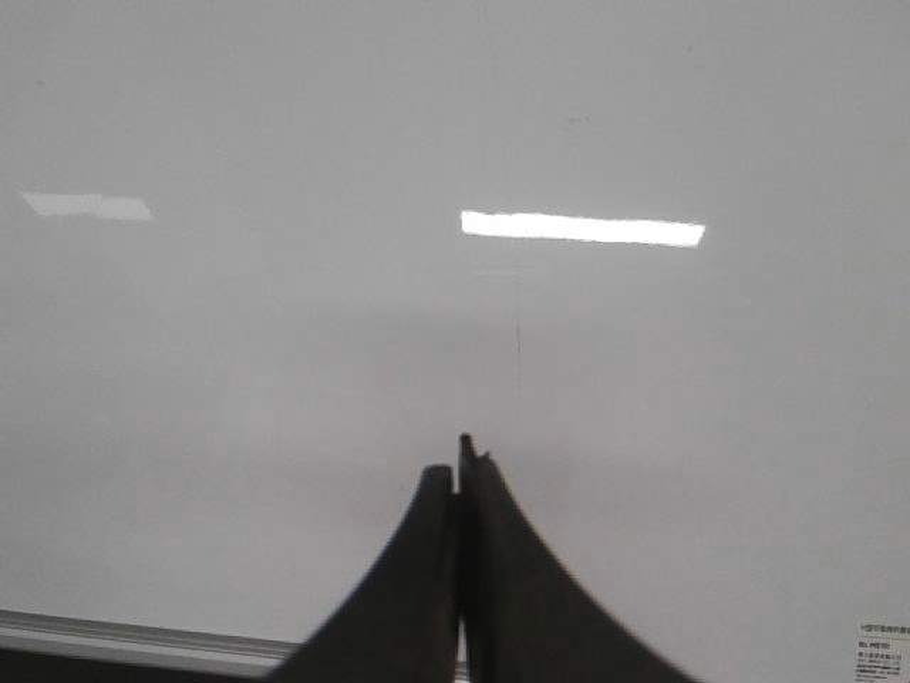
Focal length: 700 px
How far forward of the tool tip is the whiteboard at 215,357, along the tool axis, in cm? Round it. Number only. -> 20
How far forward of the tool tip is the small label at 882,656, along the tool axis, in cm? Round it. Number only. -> 15
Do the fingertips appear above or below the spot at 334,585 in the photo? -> above
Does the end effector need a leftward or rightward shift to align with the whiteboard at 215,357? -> left
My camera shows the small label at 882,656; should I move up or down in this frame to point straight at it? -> down
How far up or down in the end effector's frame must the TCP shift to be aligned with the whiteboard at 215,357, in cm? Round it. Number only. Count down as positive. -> 6
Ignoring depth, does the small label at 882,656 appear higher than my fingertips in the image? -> no
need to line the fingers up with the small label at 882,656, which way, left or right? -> right
